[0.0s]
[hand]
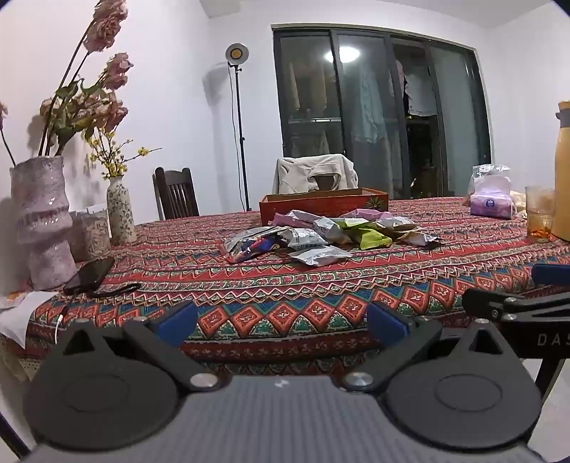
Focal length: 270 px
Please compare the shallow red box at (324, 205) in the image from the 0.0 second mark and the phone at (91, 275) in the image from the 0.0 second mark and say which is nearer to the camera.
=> Pretty sure it's the phone.
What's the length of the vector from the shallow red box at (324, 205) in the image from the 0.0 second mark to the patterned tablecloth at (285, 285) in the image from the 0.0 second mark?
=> Roughly 344 millimetres in a straight line.
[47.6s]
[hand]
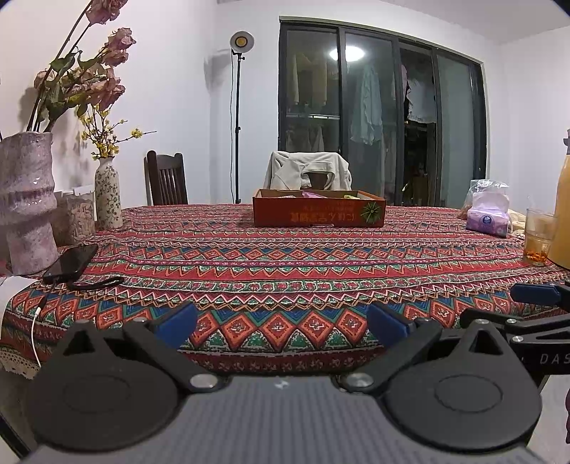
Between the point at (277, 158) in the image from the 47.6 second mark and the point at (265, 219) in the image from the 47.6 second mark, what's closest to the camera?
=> The point at (265, 219) in the image from the 47.6 second mark is the nearer one.
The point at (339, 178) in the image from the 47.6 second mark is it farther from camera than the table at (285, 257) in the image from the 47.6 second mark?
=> Yes.
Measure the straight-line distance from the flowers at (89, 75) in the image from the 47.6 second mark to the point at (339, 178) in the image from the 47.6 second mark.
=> approx 1401 millimetres
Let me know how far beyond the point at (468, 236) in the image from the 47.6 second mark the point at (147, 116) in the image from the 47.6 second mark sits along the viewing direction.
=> Roughly 406 millimetres farther from the camera.
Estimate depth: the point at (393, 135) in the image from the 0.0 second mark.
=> Somewhere near 2505 millimetres.
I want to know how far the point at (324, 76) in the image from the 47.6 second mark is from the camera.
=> 2109 millimetres, roughly.
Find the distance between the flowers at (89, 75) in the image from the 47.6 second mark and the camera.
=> About 334 millimetres.
